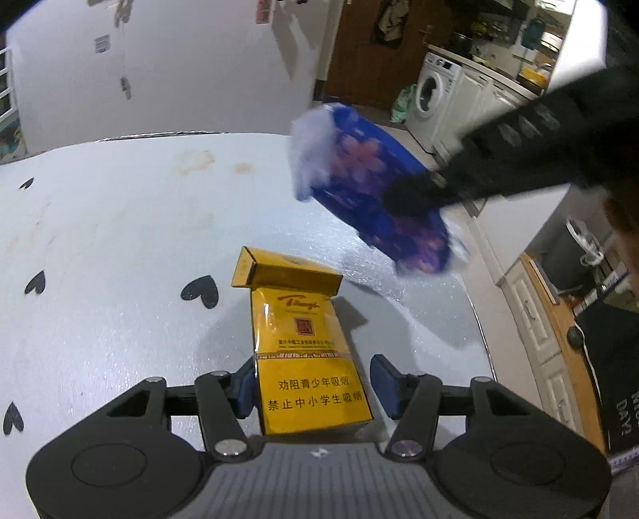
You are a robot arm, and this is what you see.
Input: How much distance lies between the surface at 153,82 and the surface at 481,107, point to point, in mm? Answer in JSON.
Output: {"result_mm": 1788}
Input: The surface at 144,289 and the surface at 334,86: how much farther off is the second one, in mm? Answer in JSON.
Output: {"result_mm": 2174}
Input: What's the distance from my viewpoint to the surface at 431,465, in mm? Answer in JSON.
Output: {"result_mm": 54}
